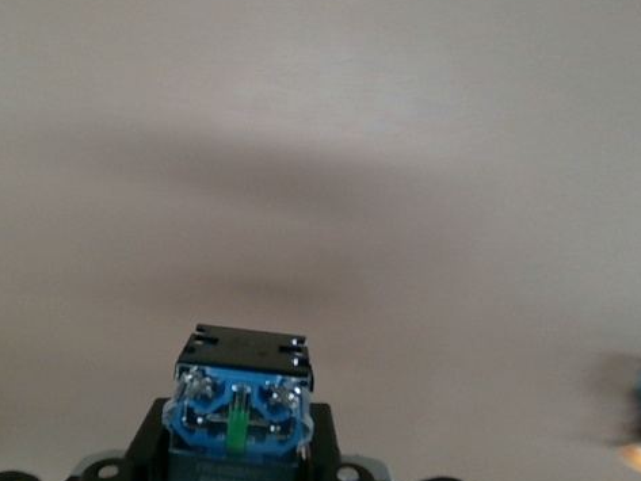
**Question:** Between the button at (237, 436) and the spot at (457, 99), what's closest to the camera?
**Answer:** The button at (237, 436) is the nearer one.

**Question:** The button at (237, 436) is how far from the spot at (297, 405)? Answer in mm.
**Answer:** It comes to 17 mm.

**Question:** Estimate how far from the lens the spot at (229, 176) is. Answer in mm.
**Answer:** Roughly 388 mm from the viewpoint.

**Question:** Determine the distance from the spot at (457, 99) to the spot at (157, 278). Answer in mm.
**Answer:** Roughly 260 mm in a straight line.

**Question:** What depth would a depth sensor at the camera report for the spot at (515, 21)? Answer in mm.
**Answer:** The spot at (515, 21) sits about 370 mm away.

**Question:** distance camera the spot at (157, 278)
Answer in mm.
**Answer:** It's about 404 mm away.

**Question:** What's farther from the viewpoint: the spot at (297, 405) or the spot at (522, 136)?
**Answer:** I think the spot at (522, 136).

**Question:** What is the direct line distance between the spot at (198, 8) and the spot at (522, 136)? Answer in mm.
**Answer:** That's roughly 247 mm.

